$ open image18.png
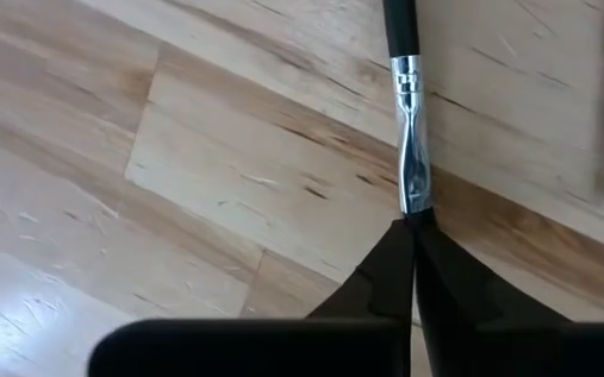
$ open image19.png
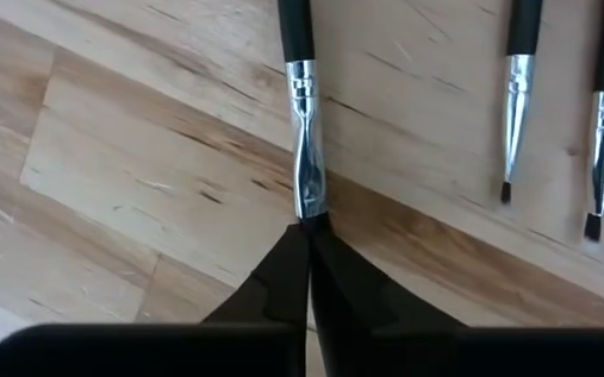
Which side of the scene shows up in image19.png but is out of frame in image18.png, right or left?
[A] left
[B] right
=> [B] right
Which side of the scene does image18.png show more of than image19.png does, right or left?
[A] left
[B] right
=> [A] left
